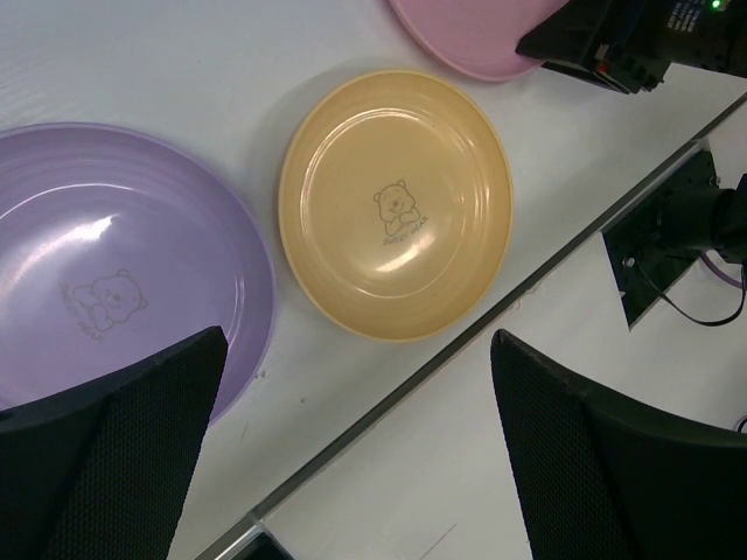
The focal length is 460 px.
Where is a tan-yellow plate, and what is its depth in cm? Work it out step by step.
Position in the image: (398, 198)
Endpoints: (395, 71), (395, 340)
Apparent span = 340 - 71 = 269 px
Actual span: about 20.2 cm
Distance = focal length * actual span / apparent span = 460 * 20.2 / 269 = 34.5 cm
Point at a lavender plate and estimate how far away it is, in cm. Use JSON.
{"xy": [131, 250], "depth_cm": 28.1}
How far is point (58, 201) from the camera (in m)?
0.261
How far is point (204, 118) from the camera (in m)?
0.292
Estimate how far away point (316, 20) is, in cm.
31.5
